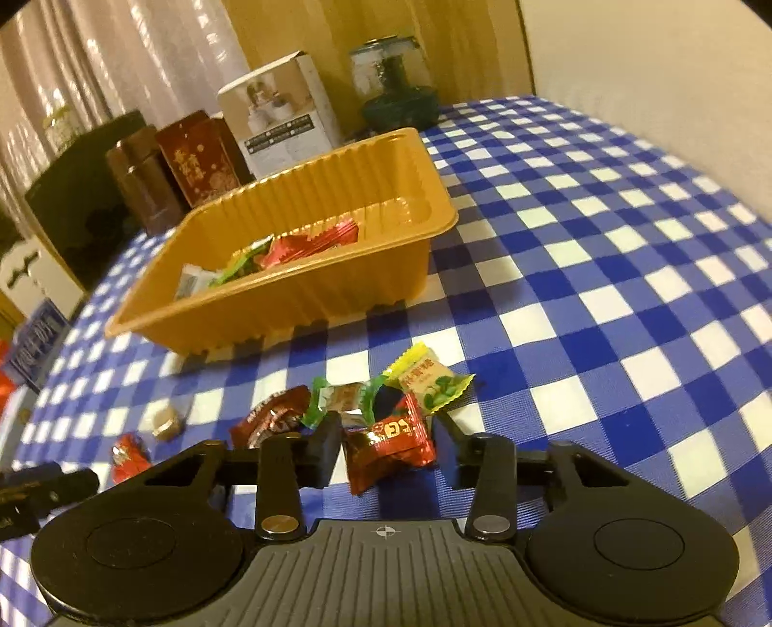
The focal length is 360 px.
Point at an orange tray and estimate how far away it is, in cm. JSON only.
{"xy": [381, 181], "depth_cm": 34.2}
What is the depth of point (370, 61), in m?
0.42
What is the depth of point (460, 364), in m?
0.20
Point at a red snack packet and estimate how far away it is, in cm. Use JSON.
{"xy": [398, 442], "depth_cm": 13.0}
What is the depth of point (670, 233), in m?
0.22
